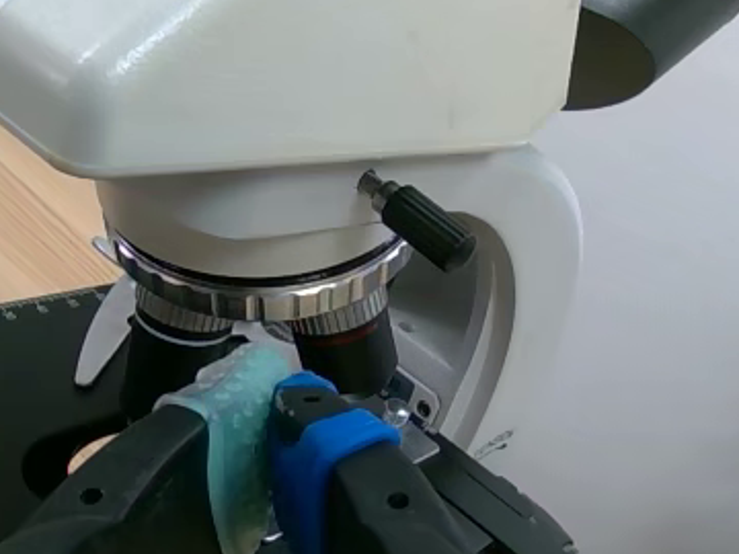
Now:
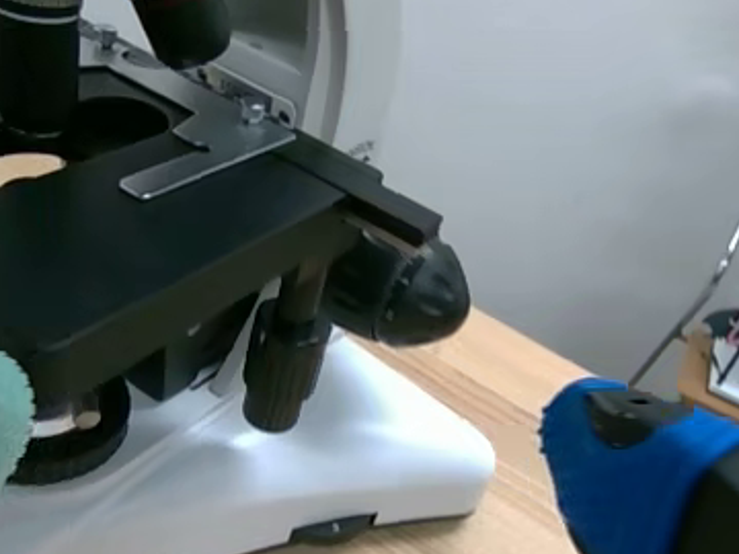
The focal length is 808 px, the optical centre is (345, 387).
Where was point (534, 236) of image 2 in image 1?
[633, 439]
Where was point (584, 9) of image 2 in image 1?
[709, 225]
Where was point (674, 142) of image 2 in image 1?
out of view
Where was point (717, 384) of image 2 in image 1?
out of view
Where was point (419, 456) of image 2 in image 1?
out of view
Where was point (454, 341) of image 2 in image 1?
out of view
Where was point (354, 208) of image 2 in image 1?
out of view
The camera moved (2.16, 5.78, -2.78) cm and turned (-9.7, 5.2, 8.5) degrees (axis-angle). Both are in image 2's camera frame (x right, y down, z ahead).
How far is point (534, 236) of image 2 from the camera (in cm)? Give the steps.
Match in image 1: (633, 439)
Lens distortion: small
Corrected for the turn = (633, 439) rotated by (9.7, -5.2, -8.5) degrees = (549, 266)
Disparity in y = 266 - 236 = 30 px
Pixels from centre = 266 - 387 = -121 px
Depth = (focal length * move down - pixels from centre * move ahead) / disparity = (808 * 5.78 - (-121) * (-2.78)) / 30 = (4670.24 - 336.38) / 30 = 4333.86 / 30 = 144.5 cm
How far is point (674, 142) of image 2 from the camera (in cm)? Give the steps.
Match in image 1: out of view, so can't triangulate
Estimated depth: about 127.8 cm
